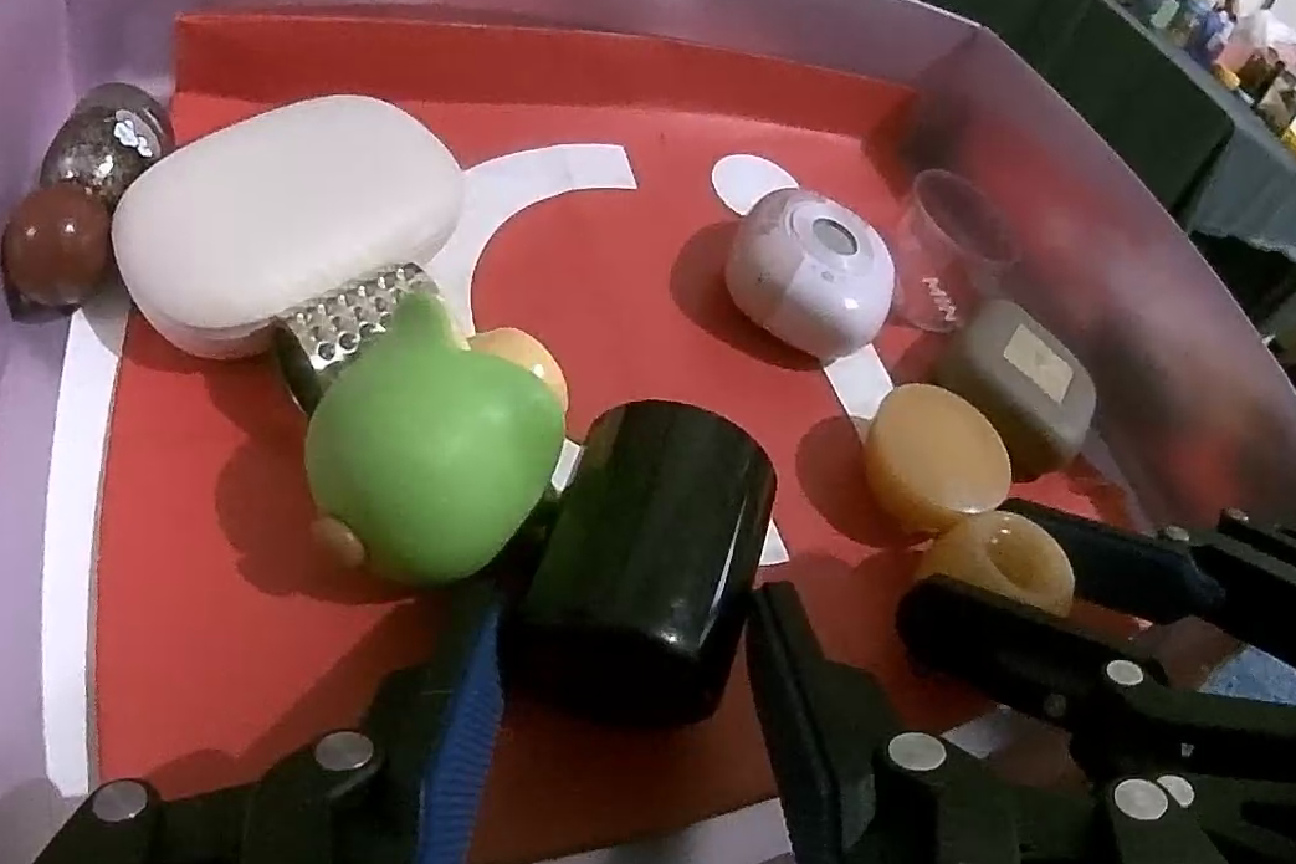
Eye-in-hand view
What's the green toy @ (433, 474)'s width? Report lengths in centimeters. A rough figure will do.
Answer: 4 cm
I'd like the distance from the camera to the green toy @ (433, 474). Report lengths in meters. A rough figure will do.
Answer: 0.11 m
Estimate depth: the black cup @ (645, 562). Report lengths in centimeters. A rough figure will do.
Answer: 11 cm
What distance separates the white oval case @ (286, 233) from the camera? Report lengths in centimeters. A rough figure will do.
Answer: 14 cm
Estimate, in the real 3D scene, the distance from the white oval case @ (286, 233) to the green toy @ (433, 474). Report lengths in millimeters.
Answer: 66 mm
